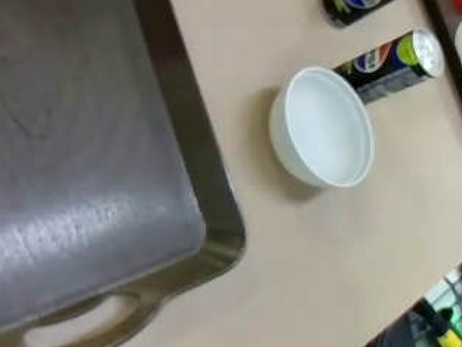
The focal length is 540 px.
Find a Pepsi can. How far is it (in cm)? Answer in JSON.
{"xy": [391, 61], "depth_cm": 50.6}
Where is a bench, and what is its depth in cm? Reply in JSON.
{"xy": [290, 239], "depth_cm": 49.3}
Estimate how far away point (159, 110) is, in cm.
40.9
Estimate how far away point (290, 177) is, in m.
0.507
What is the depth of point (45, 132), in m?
0.335
